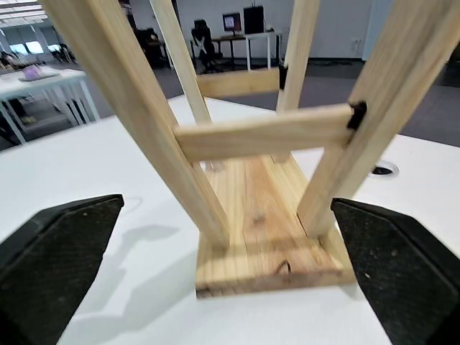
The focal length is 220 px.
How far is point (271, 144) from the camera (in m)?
0.129
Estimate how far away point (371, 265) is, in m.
0.074
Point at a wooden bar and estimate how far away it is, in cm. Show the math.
Pixel: (320, 126)
Opposite edges: (179, 144), (346, 123)
Size in pixels = √((346 − 179)² + (144 − 123)²) = 168 px
Physical size ≈ 9.5 cm
Depth = focal length × physical size / size in pixels = 220 × 9.5 / 168 = 12.4 cm
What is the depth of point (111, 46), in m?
0.084
